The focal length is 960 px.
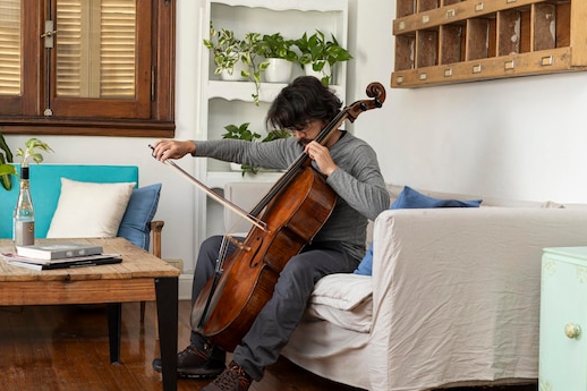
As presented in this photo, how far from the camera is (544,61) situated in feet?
11.2

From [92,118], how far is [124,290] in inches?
104

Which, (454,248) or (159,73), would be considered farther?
(159,73)

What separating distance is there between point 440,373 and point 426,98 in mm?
1956

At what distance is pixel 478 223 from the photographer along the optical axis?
289 cm

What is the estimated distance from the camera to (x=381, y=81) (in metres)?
5.06

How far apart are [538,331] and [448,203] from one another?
20.6 inches

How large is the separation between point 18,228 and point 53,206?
141 centimetres

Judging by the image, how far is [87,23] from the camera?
5175mm

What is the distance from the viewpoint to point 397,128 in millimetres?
4887

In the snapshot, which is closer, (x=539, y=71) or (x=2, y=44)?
(x=539, y=71)

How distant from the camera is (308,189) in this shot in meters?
3.13

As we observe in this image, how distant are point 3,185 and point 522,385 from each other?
2503 mm

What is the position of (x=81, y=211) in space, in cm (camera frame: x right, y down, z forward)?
(-98, 7, 443)

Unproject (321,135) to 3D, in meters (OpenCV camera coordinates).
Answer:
(0.09, -0.21, 3.29)

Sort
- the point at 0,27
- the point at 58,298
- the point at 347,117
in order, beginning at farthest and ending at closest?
the point at 0,27 > the point at 347,117 > the point at 58,298

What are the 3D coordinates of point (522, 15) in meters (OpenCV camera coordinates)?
(0.88, -0.69, 3.69)

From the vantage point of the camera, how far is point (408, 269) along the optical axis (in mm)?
2820

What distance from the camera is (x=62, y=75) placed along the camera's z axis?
5.15 meters

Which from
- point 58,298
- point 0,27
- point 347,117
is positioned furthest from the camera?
point 0,27

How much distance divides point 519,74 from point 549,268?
1.00m

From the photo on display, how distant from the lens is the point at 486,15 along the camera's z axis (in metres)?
3.86
